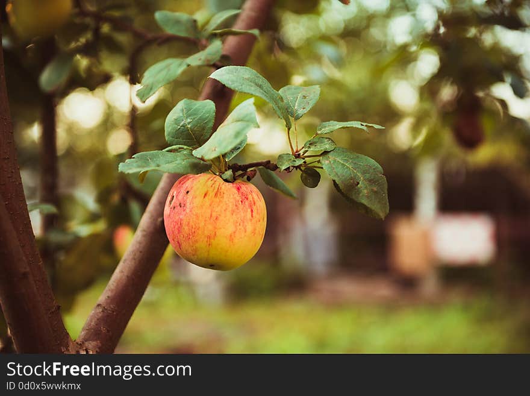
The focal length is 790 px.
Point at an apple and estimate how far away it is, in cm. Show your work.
Pixel: (214, 220)
Edges: (166, 202), (262, 238)
Size in the image = √((262 - 166)² + (238 - 202)²) = 103 px
Real size ≈ 7.8 cm
Depth = focal length · real size / size in the image = 790 · 7.8 / 103 = 59.8 cm
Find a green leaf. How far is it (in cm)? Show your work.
Pixel: (165, 162)
Edges: (120, 163), (211, 164)
Size in the image = √((211 - 120)² + (164 - 163)²) = 91 px
Real size ≈ 6.4 cm
Depth = focal length · real size / size in the image = 790 · 6.4 / 91 = 55.6 cm
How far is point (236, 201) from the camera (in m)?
0.60
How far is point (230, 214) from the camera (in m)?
0.59
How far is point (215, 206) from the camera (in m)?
0.59
